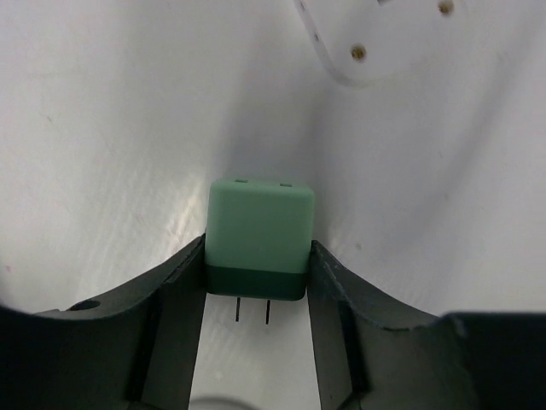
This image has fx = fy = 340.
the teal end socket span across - 40 millimetres
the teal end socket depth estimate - 125 millimetres
